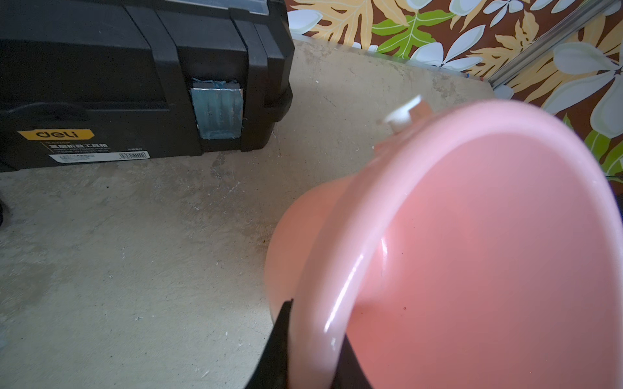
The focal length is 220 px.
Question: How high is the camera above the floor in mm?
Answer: 313mm

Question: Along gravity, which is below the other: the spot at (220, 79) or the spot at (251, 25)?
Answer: the spot at (220, 79)

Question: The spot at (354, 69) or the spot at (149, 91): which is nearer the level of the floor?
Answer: the spot at (354, 69)

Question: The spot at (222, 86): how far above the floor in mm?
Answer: 139mm

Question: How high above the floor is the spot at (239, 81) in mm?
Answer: 141mm

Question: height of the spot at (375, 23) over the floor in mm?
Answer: 42mm

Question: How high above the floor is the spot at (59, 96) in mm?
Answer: 122mm

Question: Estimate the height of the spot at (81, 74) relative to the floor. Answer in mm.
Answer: 143mm

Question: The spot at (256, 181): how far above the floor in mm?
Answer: 0mm

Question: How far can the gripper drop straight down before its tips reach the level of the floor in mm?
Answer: 212mm

